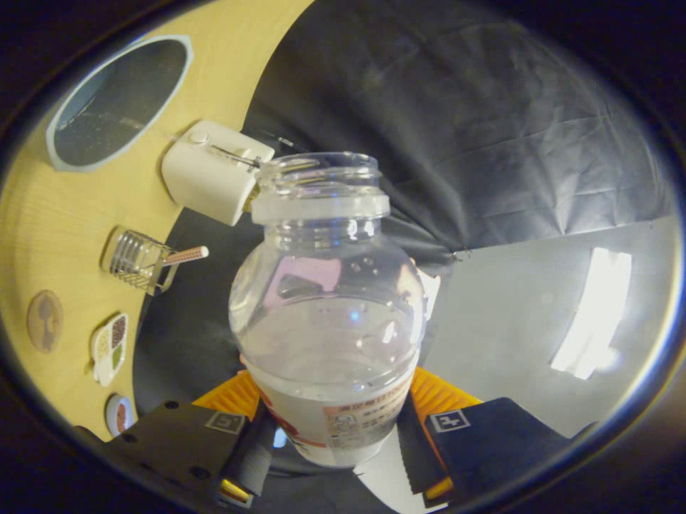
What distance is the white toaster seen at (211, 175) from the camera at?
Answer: Close to 26.7 centimeters.
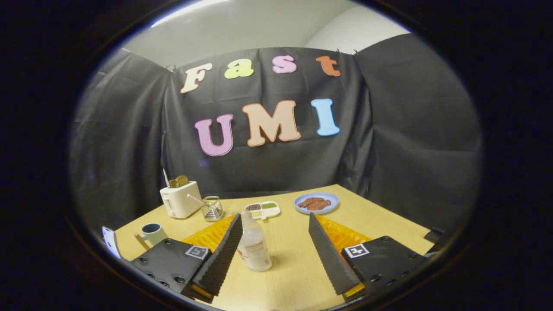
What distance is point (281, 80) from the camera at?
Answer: Close to 85.4 centimeters.
